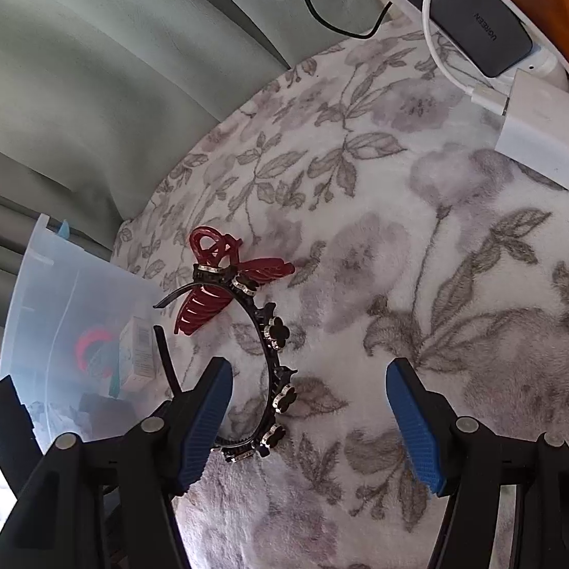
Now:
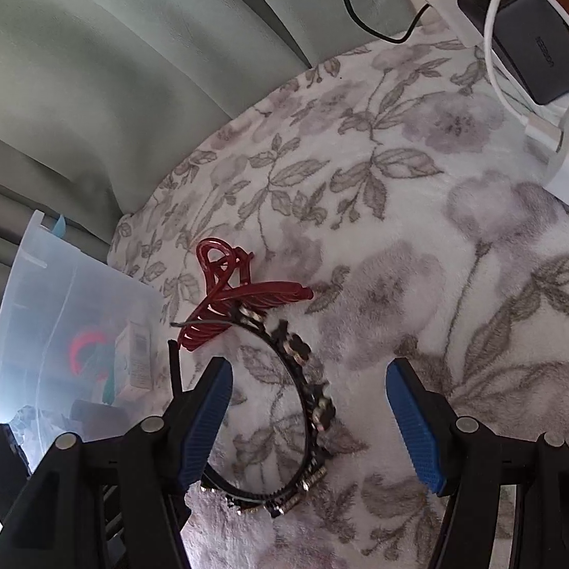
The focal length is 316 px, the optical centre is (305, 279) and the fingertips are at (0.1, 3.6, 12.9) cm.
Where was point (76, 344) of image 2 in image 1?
[82, 342]
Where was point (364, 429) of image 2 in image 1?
[343, 387]
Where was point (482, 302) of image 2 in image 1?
[445, 259]
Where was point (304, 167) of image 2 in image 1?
[285, 159]
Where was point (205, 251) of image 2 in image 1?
[198, 239]
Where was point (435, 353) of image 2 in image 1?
[404, 309]
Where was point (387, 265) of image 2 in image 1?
[358, 236]
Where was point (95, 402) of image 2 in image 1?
[102, 395]
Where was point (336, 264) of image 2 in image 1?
[314, 240]
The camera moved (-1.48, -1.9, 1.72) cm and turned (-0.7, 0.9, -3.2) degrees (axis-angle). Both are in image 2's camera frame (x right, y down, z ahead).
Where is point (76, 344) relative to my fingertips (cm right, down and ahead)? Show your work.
Same point in image 1: (82, 342)
Lens distortion: too large to triangulate
Depth by eye ≈ 21.1 cm
Right of the camera ≈ -19.5 cm
Down from the camera ≈ 5.5 cm
Offset = (right, down, depth) - fingertips = (-19.5, 5.5, 21.1) - (0.1, 3.6, 12.9) = (-19.6, 1.9, 8.2) cm
Would closing now pinch that exact spot? no
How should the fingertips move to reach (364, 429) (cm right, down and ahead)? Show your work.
Same point in image 1: (343, 387)
Lens distortion: too large to triangulate
Depth by eye ≈ 14.2 cm
Right of the camera ≈ 2.9 cm
Down from the camera ≈ 7.5 cm
Offset = (right, down, depth) - fingertips = (2.9, 7.5, 14.2) - (0.1, 3.6, 12.9) = (2.8, 3.9, 1.3) cm
Would closing now pinch that exact spot? no
